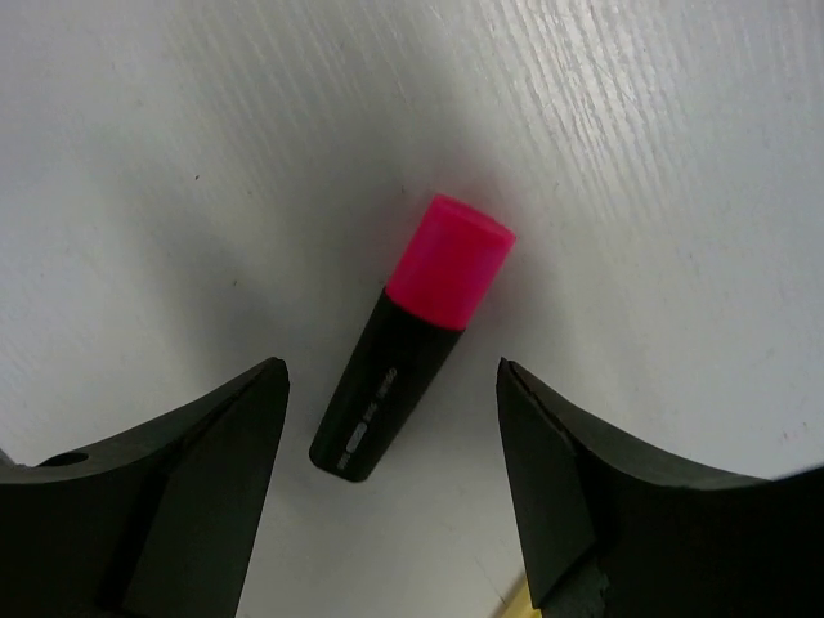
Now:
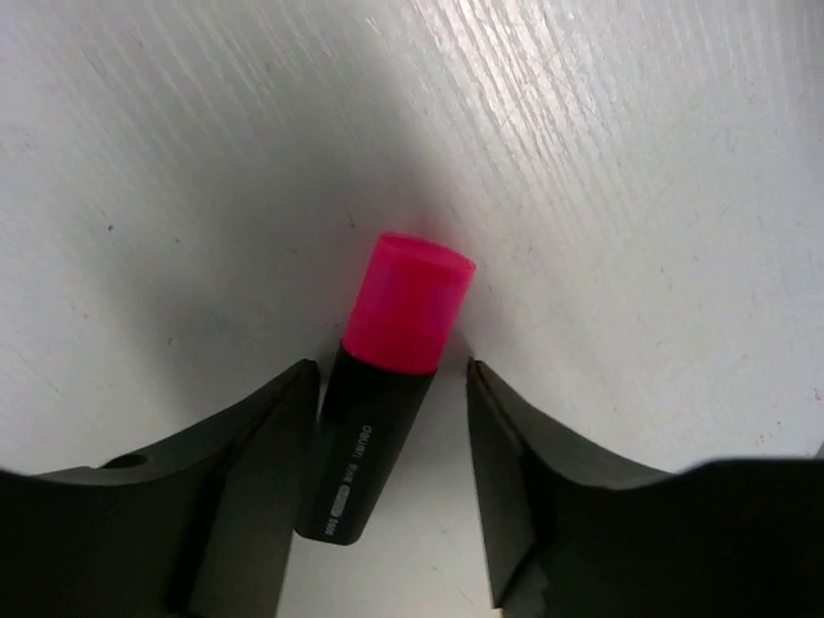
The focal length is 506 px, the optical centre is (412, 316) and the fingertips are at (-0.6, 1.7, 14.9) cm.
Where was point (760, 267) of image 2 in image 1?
[790, 261]
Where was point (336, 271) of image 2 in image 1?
[387, 230]
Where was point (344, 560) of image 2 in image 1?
[350, 498]
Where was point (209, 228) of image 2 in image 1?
[278, 185]
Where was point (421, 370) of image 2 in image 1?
[453, 325]
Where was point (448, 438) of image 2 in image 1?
[471, 398]
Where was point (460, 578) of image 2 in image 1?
[476, 547]
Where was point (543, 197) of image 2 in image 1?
[579, 177]
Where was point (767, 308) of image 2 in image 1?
[797, 304]
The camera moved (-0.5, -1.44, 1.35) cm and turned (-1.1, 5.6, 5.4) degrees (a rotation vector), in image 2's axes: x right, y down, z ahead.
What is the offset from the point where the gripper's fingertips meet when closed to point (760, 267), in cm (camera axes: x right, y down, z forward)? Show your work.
Same point in image 1: (790, 261)
Lens distortion: small
Without the rotation = (790, 261) rotated by (1.1, -5.6, -5.4) degrees = (712, 224)
Disparity in x = 712 - 760 = -48 px
Pixels from centre = 712 - 412 = 300 px
Depth = (focal length * move right - pixels from centre * move ahead) / disparity = (506 * (-0.5) - 300 * 1.35) / (-48) = (-253 - 405) / (-48) = -658 / (-48) = 13.7 cm
Right of the camera ~ 9.6 cm
Down from the camera ~ -1.4 cm
Offset = (right, down, depth) - fingertips = (9.6, -1.4, 13.7) - (-0.6, 1.7, 14.9) = (10.2, -3.1, -1.2) cm
If I closed now, would that point be between the fingertips? no
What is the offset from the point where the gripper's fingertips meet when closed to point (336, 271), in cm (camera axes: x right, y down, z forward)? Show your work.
Same point in image 1: (387, 230)
Lens distortion: small
Without the rotation = (387, 230) rotated by (1.1, -5.6, -5.4) degrees = (328, 224)
Disparity in y = 224 - 271 = -47 px
Pixels from centre = 224 - 316 = -92 px
Depth = (focal length * move down - pixels from centre * move ahead) / disparity = (506 * (-1.44) - (-92) * 1.35) / (-47) = (-728.64 - (-124.2)) / (-47) = -604.44 / (-47) = 12.9 cm
Right of the camera = (x - centre x) * depth / focal length = (336 - 412) * 12.9 / 506 = -1.9 cm
Down from the camera = (y - centre y) * depth / focal length = (271 - 316) * 12.9 / 506 = -1.1 cm
Offset = (right, down, depth) - fingertips = (-1.9, -1.1, 12.9) - (-0.6, 1.7, 14.9) = (-1.3, -2.8, -2.0) cm
If I closed now, would that point be between the fingertips? no
